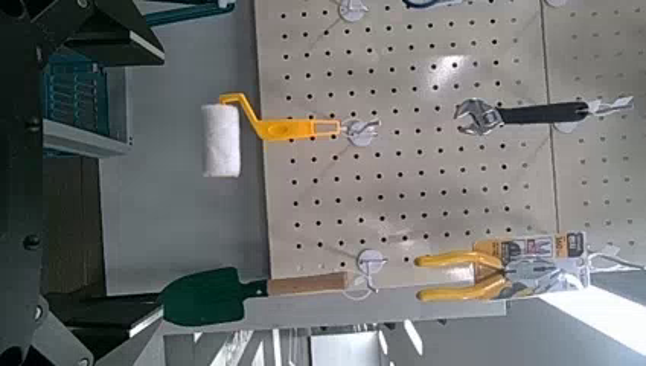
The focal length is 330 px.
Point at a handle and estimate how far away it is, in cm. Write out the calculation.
Location: (561, 112)
Edges: (502, 116), (587, 111)
Span in the image = √((587 - 502)² + (116 - 111)²) = 85 px
Physical span ≈ 9.1 cm
Depth = focal length × physical span / span in the image = 330 × 9.1 / 85 = 35.3 cm
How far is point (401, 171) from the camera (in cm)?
45.0
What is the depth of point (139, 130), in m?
0.49
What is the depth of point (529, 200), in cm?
45.0
